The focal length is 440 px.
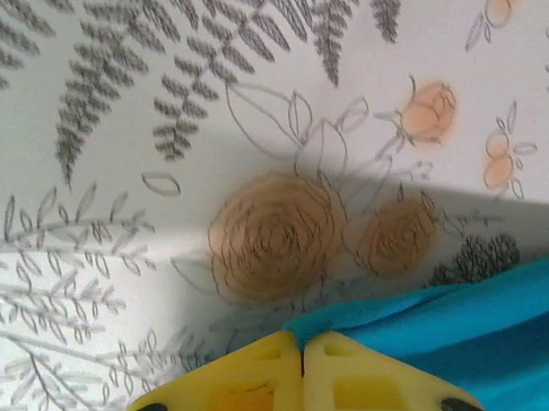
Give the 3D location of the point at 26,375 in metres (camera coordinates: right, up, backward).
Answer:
(-0.061, -0.042, -0.111)

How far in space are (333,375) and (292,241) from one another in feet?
0.184

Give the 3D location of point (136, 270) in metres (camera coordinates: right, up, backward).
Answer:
(-0.034, -0.016, -0.112)

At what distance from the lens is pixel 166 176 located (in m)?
0.106

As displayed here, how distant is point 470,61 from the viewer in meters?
0.124

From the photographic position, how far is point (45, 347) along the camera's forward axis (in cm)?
11.1

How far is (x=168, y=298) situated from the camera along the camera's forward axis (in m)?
0.118

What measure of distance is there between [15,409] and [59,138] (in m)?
0.071

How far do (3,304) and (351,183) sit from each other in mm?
91

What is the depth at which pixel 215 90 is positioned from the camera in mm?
102

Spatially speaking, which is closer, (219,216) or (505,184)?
(219,216)

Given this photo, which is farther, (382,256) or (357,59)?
(382,256)

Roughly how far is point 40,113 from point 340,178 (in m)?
0.075

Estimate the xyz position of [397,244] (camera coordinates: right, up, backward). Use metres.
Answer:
(0.039, -0.012, -0.140)

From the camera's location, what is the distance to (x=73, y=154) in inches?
3.80

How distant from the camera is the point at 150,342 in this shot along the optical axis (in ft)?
0.395

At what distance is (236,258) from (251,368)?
0.047 m

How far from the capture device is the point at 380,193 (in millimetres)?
130

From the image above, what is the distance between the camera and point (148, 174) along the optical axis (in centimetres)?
10.4

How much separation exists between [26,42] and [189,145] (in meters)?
0.038

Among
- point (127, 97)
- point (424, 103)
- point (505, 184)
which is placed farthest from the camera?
point (505, 184)

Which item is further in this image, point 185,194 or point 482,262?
point 482,262

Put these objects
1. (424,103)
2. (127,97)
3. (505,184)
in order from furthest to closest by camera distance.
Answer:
1. (505,184)
2. (424,103)
3. (127,97)
